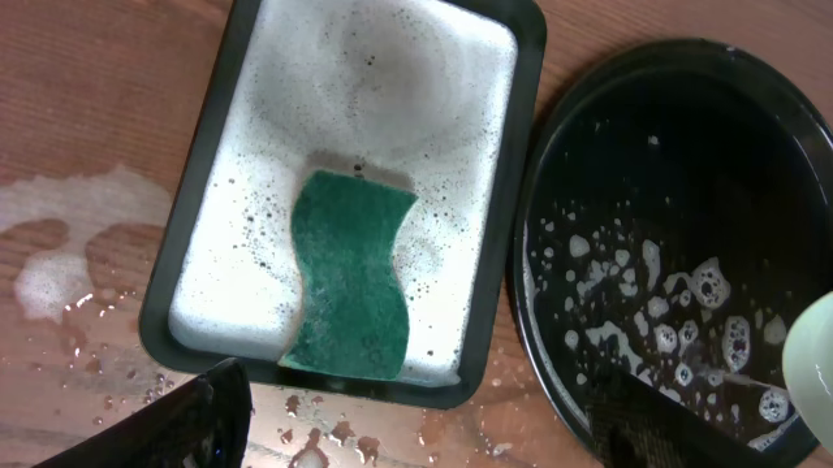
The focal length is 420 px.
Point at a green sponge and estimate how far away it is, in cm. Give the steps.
Location: (348, 281)
Edge pixels: (343, 376), (357, 176)
Apparent size = √((357 − 343)² + (376 − 176)²) = 200 px
Real size ≈ 11.2 cm
Distance from the camera = focal length × real size / apparent size = 420 × 11.2 / 200 = 23.5 cm
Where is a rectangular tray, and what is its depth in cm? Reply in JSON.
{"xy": [513, 155], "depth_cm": 29.4}
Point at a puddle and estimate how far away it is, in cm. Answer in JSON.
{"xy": [65, 254], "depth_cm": 23.2}
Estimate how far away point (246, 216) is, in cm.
24.7
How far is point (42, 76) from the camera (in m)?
0.235
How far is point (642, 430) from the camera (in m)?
0.074
